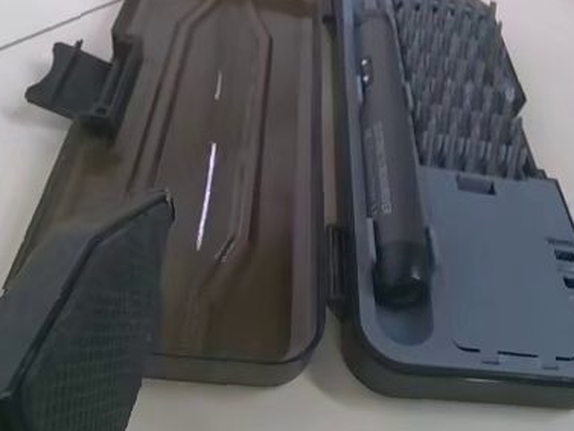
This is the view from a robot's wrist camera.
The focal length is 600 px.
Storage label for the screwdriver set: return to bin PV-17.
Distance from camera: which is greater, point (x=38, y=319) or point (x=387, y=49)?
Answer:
point (x=387, y=49)
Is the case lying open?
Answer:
Yes, the case is lying open.
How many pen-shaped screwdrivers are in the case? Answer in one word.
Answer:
One
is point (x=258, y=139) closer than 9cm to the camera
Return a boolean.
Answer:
False
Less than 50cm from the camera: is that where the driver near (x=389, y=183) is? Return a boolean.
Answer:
True
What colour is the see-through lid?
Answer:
Smoky brown
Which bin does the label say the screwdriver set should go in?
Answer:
Bin PV-17
